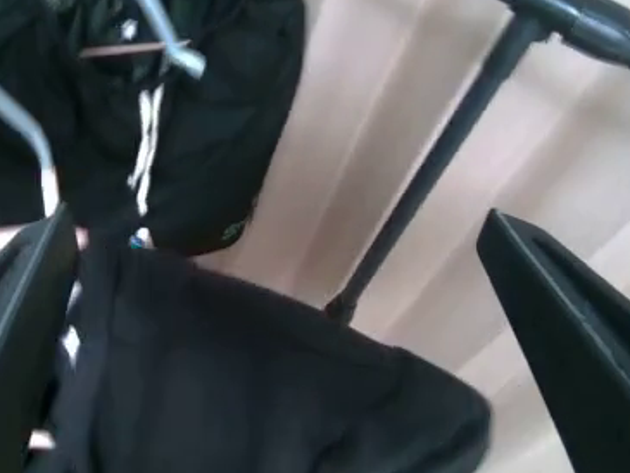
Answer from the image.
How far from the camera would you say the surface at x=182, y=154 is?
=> 67.3 cm
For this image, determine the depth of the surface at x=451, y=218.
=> 80.2 cm
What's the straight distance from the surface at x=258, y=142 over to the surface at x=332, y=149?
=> 11.5 cm
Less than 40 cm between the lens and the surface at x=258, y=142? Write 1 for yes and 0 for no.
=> 0
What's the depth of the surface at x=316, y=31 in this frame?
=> 70.4 cm
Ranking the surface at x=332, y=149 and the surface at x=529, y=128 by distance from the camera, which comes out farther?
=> The surface at x=332, y=149
